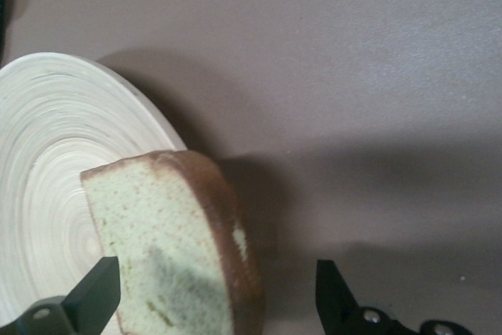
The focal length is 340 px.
Is the part of the plate at <34, 163> lost if only the right half of the frame is kept?

yes

To push the bread at <163, 231> off the nearer of the photo's left and right edges, which side of it do I poke, right or left?

right

